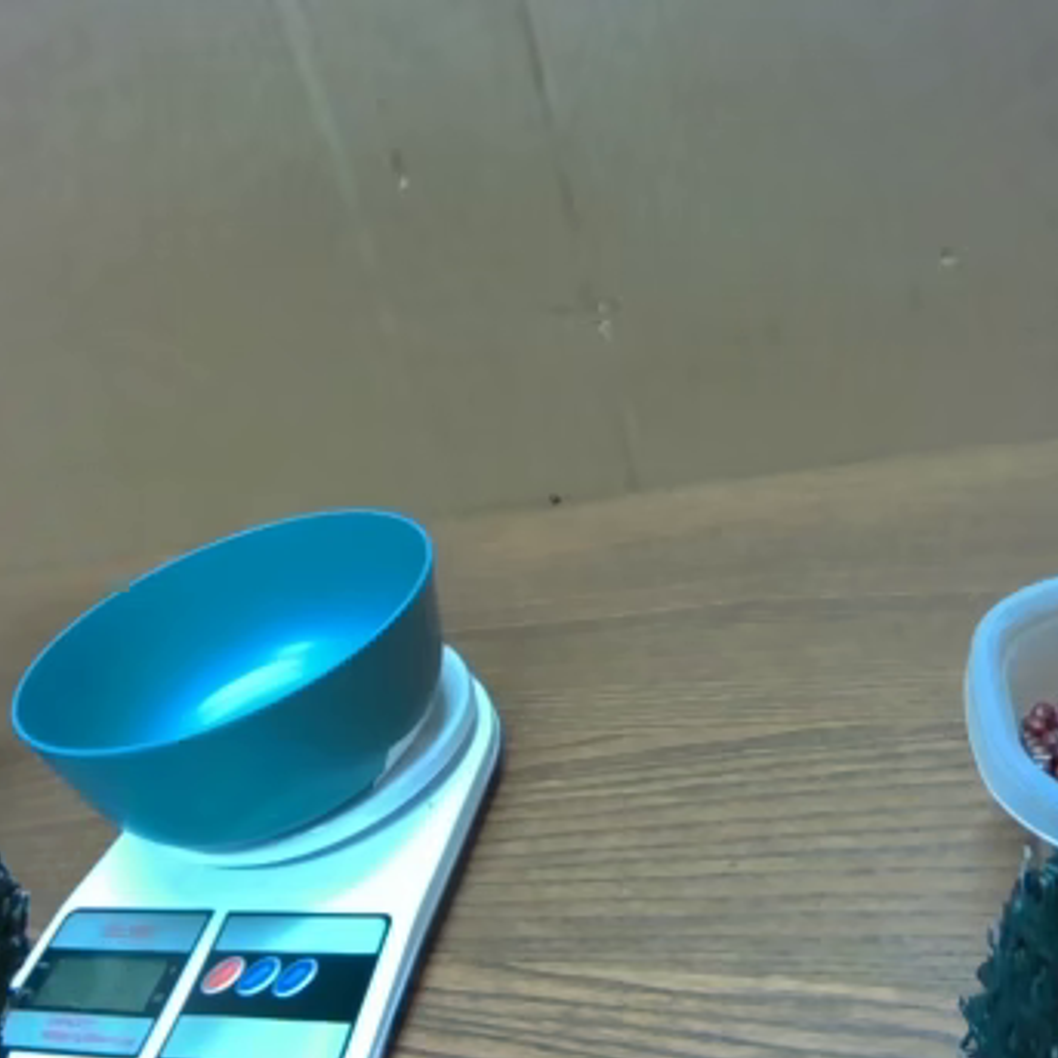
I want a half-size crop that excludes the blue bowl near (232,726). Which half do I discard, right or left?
left
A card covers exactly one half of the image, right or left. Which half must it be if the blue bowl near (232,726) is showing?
right
